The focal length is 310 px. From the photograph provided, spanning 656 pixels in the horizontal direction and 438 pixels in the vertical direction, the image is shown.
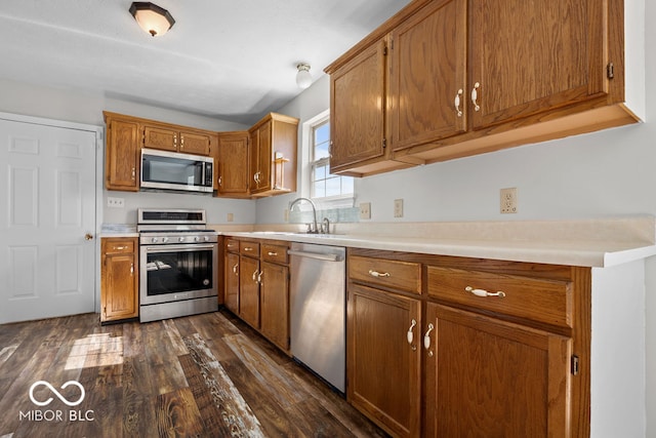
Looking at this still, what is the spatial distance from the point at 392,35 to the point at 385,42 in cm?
5

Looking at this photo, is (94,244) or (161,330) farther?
(94,244)

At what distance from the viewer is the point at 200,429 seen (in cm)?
147

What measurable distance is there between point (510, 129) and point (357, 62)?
45.2 inches

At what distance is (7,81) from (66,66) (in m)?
0.87

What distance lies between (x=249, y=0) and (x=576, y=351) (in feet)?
7.86

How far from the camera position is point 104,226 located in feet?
11.5

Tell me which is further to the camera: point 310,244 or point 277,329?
point 277,329

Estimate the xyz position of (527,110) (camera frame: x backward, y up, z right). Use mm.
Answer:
(-1204, 415, 762)

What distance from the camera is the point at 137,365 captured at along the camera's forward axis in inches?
84.0

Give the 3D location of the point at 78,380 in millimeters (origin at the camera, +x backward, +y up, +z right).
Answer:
(-1930, -986, -1529)

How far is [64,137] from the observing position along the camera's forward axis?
3350 millimetres

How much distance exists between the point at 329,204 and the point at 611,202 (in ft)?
6.77

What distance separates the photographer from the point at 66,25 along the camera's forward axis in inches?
89.3

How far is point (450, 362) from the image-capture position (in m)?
1.12

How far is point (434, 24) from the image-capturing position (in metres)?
1.55

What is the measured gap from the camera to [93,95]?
3.50 m

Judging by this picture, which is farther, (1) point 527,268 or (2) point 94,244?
(2) point 94,244

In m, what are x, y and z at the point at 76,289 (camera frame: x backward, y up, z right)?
(-3.40, -0.76, -2.72)

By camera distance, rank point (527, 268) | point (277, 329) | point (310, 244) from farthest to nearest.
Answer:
1. point (277, 329)
2. point (310, 244)
3. point (527, 268)

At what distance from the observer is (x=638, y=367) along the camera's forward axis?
110 centimetres

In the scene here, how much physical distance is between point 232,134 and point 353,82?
2304mm

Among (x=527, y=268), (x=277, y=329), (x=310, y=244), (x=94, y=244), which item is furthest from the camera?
(x=94, y=244)
